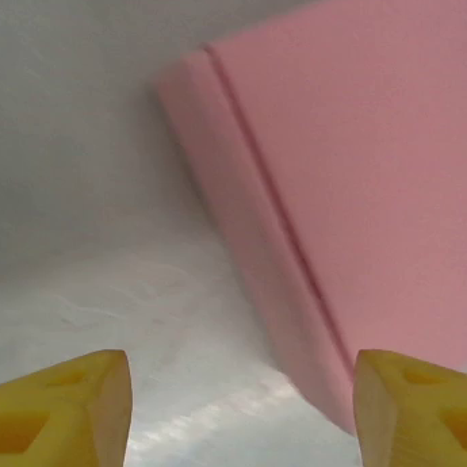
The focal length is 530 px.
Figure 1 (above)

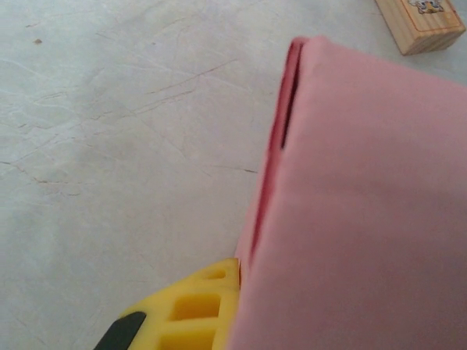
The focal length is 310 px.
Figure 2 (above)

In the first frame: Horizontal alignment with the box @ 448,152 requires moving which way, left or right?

right

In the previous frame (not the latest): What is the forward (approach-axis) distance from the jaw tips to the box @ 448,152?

2.3 inches

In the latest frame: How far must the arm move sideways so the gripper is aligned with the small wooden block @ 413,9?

right by 3.4 inches

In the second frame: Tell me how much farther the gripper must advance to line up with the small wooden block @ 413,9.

4.3 inches

